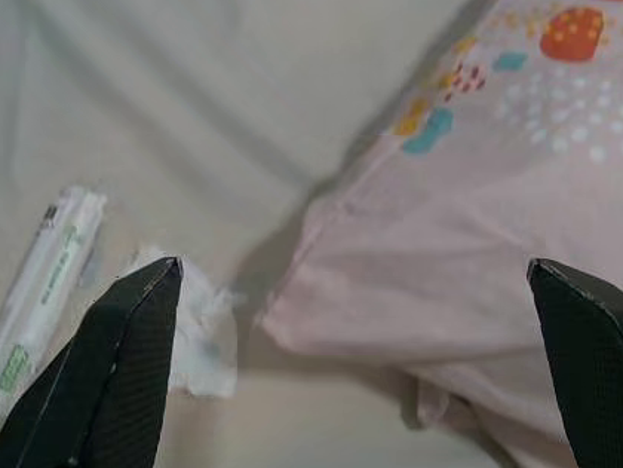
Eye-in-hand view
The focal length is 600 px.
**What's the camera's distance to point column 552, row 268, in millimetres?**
107

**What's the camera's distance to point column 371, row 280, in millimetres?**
262

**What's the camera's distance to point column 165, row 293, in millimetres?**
102

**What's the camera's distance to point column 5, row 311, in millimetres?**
342

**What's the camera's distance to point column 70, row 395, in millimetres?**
73

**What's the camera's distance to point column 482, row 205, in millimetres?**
255

